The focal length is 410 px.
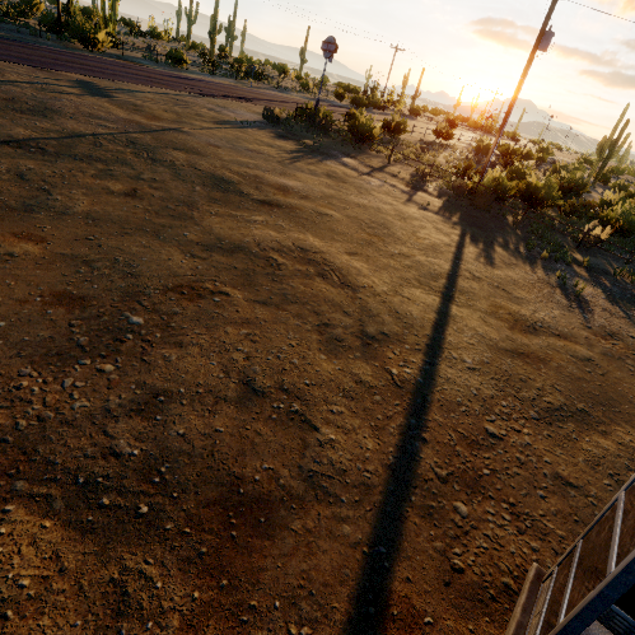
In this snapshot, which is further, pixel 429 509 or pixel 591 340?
pixel 591 340

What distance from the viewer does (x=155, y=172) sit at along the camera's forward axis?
34.6 ft

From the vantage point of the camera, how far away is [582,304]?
10.2m

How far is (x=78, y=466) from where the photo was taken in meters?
3.76

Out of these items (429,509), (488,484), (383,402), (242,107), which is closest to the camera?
(429,509)

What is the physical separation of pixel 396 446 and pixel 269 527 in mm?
1727

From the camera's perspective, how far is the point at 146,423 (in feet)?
14.0

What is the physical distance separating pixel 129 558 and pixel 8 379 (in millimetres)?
2359

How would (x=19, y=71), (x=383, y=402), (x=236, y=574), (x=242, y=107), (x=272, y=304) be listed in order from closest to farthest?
(x=236, y=574) < (x=383, y=402) < (x=272, y=304) < (x=19, y=71) < (x=242, y=107)

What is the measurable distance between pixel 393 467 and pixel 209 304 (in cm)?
356

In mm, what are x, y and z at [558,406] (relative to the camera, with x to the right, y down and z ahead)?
(3749, 1377, 6116)

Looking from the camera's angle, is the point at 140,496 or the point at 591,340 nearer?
the point at 140,496

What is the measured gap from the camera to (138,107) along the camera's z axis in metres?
16.2

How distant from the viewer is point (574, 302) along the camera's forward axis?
10.2 m

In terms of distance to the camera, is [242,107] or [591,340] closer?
[591,340]

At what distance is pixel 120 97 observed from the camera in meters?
16.9

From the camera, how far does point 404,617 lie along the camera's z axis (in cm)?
324

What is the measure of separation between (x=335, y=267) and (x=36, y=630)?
665cm

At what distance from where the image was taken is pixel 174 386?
4.73m

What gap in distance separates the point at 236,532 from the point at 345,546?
0.95m

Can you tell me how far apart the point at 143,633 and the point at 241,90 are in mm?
33696

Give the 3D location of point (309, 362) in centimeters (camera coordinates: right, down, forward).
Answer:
(-9, 60, 567)

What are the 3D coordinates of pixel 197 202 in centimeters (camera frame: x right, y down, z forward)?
(-275, -268, 961)
